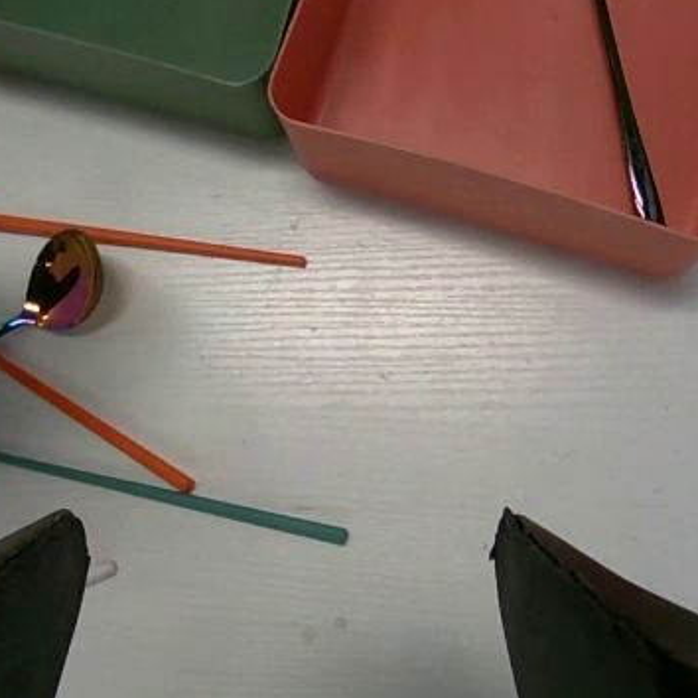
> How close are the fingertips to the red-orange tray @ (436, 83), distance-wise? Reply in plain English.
From the fingertips, the distance to the red-orange tray @ (436, 83) comes to 26.7 cm.
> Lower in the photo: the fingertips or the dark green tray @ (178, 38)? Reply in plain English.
In the photo, the fingertips appear lower than the dark green tray @ (178, 38).
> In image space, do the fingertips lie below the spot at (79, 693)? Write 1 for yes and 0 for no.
0.
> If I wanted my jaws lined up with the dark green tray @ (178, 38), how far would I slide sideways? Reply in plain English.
The lateral offset of the dark green tray @ (178, 38) from the gripper fingertips is 6.3 cm left.
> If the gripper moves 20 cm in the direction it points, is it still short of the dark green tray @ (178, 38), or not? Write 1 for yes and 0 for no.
1
